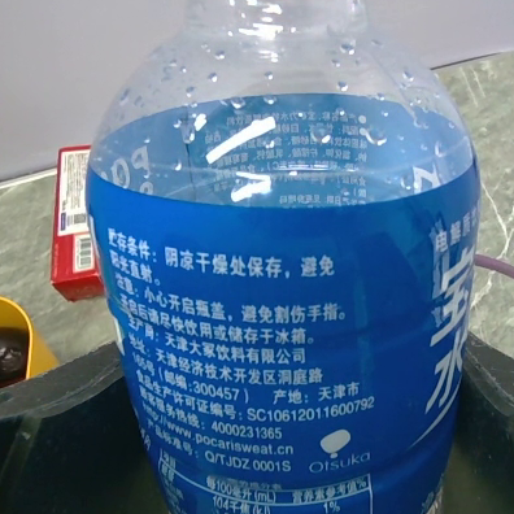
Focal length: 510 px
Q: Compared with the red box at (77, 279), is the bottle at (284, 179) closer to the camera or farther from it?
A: Closer.
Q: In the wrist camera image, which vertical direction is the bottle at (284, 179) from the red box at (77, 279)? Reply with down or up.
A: Up.
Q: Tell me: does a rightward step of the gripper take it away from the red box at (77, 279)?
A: Yes.
